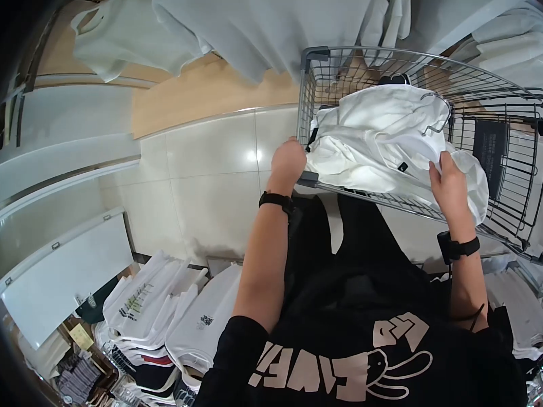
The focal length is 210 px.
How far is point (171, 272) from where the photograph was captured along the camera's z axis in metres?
1.207

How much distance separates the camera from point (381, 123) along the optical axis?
48.3 centimetres

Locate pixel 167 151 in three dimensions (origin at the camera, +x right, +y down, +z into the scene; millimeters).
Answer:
(-874, -426, 1537)

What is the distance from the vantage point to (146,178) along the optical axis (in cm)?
170.3

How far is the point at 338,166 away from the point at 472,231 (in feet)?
1.204

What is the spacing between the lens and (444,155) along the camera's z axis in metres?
0.275

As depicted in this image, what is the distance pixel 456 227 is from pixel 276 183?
0.363m

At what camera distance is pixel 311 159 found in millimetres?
553

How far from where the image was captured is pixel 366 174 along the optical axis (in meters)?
0.515

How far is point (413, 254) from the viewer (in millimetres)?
1240

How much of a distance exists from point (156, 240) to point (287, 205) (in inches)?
76.72

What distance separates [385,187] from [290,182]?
28.4cm

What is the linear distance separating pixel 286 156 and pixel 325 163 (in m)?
0.132

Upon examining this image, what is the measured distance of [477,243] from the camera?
0.769ft

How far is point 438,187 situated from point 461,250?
0.126m

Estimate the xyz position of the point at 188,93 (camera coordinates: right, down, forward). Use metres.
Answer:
(-0.599, -0.759, 1.226)

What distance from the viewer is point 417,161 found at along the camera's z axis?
0.505 meters

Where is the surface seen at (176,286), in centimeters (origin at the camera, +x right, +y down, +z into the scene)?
(-60.0, 49.5, 111.6)
